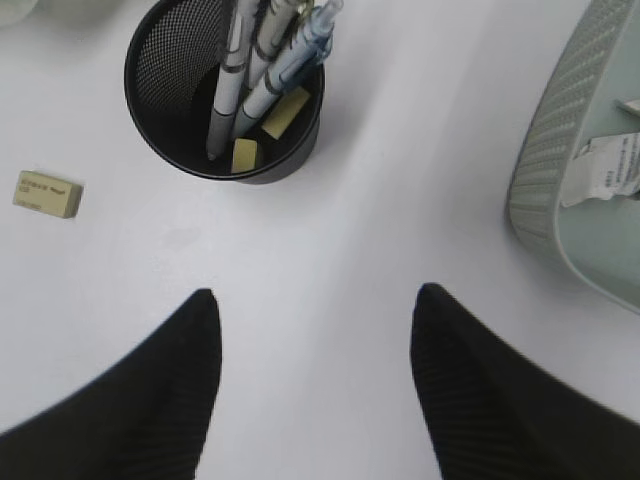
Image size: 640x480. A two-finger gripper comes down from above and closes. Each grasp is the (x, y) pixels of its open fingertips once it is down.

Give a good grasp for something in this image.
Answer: [[39, 228], [58, 159]]

